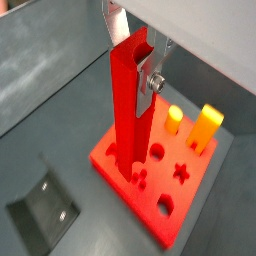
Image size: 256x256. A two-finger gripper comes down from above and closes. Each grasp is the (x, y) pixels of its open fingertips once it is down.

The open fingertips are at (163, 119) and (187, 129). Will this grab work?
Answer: No

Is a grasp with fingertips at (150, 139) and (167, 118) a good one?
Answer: No

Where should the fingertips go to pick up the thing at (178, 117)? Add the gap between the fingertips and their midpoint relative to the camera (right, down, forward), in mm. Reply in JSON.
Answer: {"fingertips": [[159, 127], [185, 117]], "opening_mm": 73, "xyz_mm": [120, -11, 393]}

